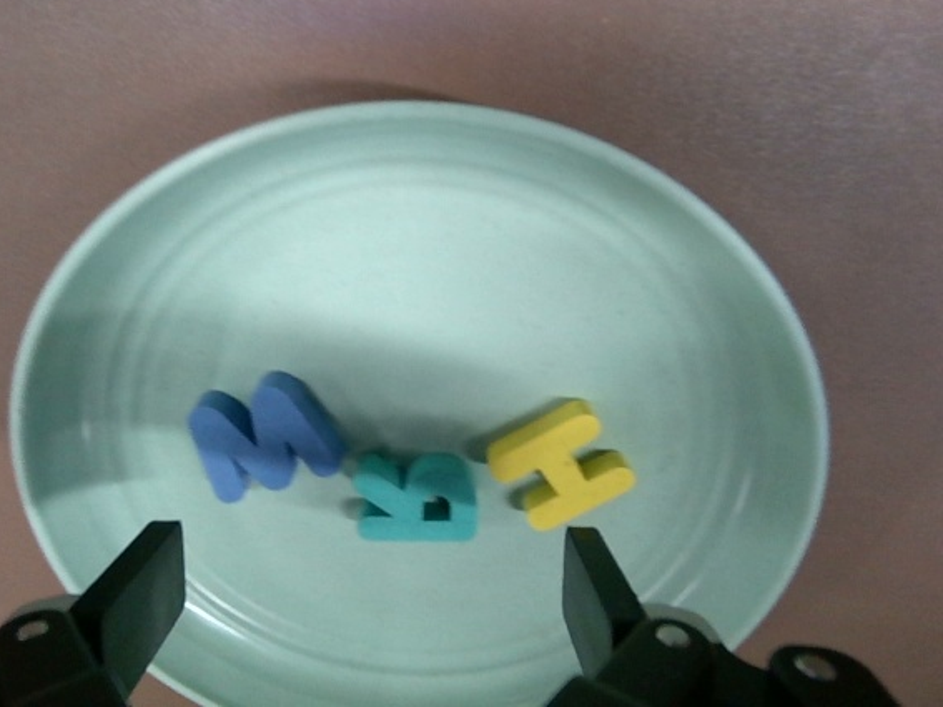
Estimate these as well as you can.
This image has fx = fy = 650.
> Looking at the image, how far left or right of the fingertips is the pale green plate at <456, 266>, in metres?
0.020 metres to the right
